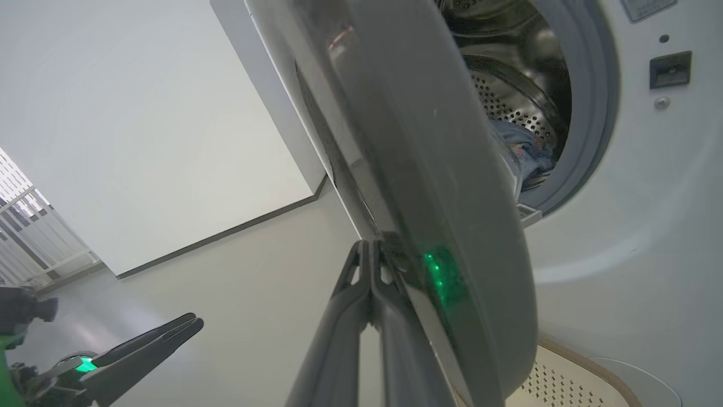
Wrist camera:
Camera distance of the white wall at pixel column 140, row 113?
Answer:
Maybe 137.4 centimetres.
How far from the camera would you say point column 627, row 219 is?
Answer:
Roughly 22.6 centimetres from the viewpoint.
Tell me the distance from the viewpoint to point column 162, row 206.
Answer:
Its depth is about 163.5 centimetres.
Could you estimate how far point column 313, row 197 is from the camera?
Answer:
It's about 161.0 centimetres away.
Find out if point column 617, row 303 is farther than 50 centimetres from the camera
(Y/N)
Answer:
N.
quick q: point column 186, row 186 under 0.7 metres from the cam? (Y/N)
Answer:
N.
